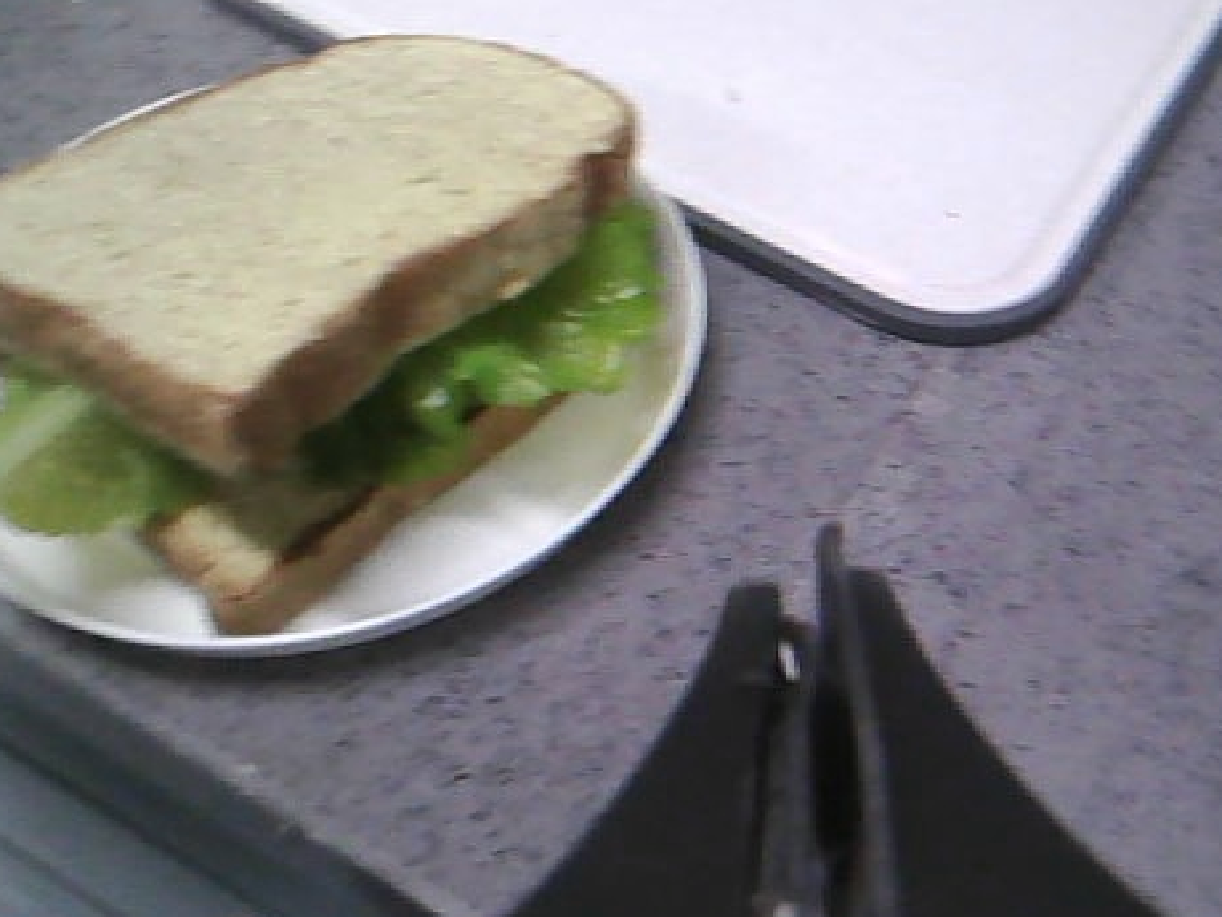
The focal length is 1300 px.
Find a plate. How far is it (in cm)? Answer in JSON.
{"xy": [519, 506], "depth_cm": 30.9}
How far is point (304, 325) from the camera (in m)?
0.25
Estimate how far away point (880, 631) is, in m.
0.10
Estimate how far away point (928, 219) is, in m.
0.39
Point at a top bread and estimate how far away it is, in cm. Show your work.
Location: (224, 261)
Opposite edges: (41, 364), (628, 106)
Apparent size = √((628 − 41)² + (364 − 106)²) = 641 px
Actual size ≈ 13.8 cm
Depth = focal length × actual size / apparent size = 1300 × 13.8 / 641 = 28.0 cm
